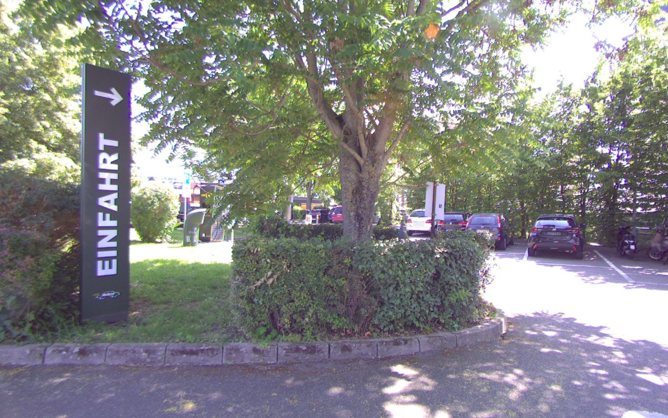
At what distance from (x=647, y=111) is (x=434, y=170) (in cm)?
1309

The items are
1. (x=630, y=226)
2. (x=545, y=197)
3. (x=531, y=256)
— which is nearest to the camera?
(x=531, y=256)

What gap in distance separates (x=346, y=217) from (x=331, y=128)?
1.44 meters

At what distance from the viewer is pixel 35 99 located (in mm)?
13297

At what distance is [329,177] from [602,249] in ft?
40.0

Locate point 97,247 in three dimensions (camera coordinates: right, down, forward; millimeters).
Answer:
(-2705, 428, 4543)

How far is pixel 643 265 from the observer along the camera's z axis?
11.1 meters

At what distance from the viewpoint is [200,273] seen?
304 inches

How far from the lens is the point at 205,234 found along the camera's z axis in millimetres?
16041

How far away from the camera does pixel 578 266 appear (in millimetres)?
11003

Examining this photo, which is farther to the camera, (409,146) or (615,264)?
(615,264)

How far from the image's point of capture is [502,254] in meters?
13.6

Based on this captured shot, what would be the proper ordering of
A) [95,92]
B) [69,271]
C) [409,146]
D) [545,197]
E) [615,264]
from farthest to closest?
[545,197]
[615,264]
[409,146]
[69,271]
[95,92]

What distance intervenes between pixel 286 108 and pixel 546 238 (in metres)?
11.6

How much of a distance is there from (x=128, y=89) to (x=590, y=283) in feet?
31.0

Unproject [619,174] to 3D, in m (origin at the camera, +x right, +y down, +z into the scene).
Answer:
(10.45, -1.21, 14.06)

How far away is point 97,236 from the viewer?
458 cm

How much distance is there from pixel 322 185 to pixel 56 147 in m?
11.6

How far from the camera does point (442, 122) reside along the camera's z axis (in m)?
6.37

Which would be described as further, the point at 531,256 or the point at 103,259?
the point at 531,256

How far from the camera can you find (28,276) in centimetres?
365

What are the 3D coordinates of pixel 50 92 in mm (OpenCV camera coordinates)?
(-9360, -3699, 13194)
